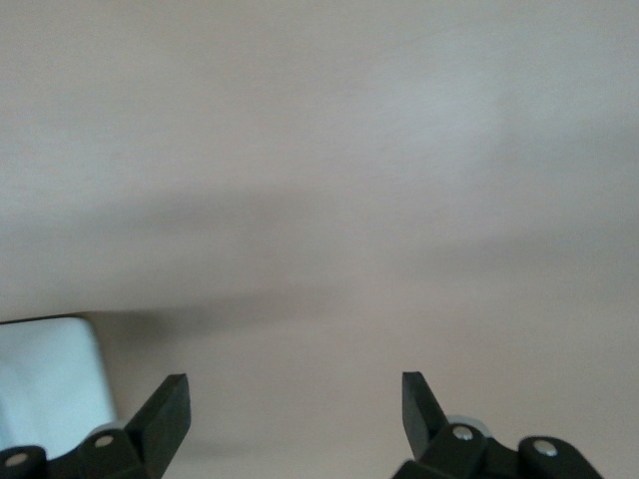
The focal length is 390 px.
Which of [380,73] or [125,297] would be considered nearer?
[380,73]

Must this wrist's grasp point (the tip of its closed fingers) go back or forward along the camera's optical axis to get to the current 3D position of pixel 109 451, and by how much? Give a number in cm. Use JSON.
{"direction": "back", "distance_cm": 6.3}

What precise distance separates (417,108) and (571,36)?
0.455ft

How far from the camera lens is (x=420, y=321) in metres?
0.363

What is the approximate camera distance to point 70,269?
0.345m

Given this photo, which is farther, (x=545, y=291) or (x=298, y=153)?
(x=545, y=291)

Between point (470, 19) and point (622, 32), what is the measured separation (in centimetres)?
12.7

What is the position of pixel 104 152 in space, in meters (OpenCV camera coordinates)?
(-0.185, -0.076, 0.327)

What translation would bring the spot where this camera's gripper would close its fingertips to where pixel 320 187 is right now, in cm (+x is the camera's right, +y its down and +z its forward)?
(1.0, -10.7, 17.3)

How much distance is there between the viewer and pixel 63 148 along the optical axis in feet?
1.068

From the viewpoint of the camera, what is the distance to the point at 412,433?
0.439 ft

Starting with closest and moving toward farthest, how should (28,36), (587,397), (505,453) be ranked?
(505,453) → (28,36) → (587,397)

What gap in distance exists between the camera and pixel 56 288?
34.7 centimetres

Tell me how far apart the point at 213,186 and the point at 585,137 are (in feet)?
1.073

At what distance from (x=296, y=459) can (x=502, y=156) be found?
352 mm

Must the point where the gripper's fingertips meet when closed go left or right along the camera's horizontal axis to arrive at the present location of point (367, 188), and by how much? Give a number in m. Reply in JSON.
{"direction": "right", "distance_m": 0.051}

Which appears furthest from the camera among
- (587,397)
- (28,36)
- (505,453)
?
(587,397)

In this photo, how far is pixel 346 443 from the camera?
1.266 feet

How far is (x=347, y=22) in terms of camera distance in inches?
12.28

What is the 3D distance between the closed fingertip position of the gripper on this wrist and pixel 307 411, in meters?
0.240

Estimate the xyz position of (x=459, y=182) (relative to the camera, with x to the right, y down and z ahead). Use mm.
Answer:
(121, -52, 339)

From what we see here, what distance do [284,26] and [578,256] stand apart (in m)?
0.330

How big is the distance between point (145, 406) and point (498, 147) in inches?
12.86

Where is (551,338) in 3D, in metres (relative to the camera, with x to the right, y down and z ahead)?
(0.221, 0.094, 0.369)

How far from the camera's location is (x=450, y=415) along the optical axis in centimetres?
38.2

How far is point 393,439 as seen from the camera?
15.21 inches

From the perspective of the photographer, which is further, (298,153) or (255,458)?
(255,458)
